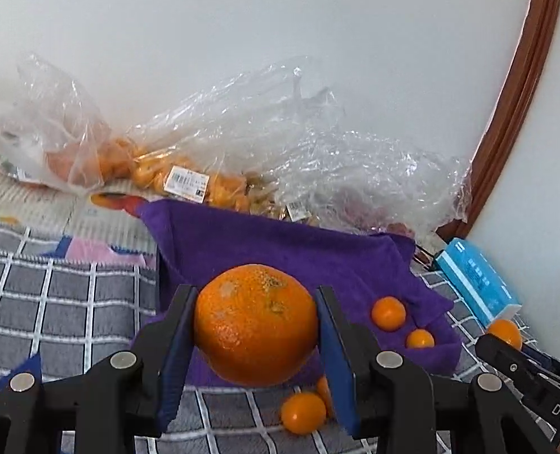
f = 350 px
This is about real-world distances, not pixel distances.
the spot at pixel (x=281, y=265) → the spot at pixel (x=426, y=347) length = 19.3 cm
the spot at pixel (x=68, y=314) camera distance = 23.3 cm
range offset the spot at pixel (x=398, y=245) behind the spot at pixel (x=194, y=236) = 13.7 cm
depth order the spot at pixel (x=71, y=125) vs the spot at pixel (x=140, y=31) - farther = the spot at pixel (x=140, y=31)
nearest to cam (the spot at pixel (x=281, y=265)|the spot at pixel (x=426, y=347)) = the spot at pixel (x=426, y=347)
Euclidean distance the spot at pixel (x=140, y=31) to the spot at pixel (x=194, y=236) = 30.2 cm
